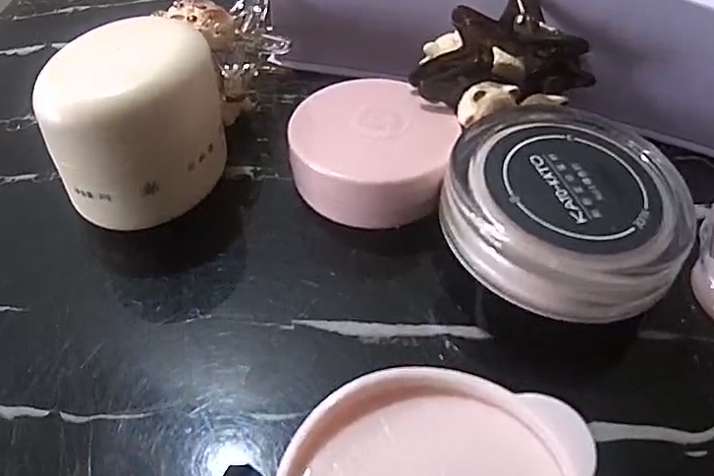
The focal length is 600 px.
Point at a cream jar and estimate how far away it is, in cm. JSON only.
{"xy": [133, 123], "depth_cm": 13.4}
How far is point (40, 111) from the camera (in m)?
0.131
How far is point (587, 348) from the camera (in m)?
0.155
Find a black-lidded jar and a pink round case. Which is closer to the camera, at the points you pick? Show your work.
Black-lidded jar: pixel (568, 221), depth ~ 13.8 cm
Pink round case: pixel (366, 152), depth ~ 15.9 cm
Compare the depths: 13.8 < 15.9
Closer: black-lidded jar
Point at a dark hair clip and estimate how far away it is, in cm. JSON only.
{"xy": [509, 59], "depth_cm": 17.0}
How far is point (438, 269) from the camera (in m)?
0.166
